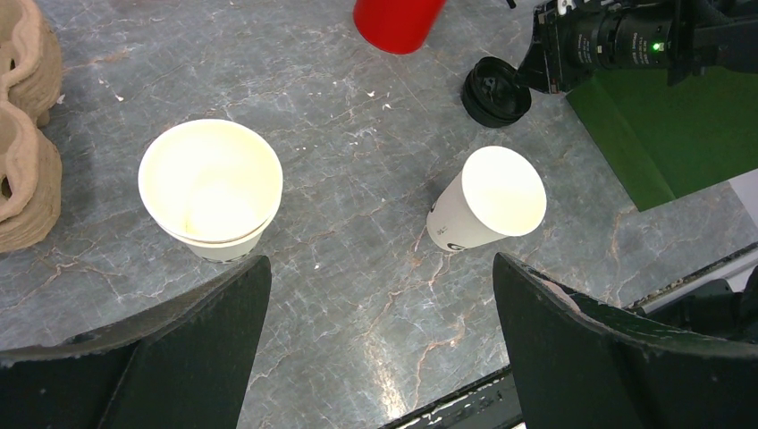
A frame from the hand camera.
- What does the white paper cup located at column 488, row 209 measure across?
- 0.109 meters
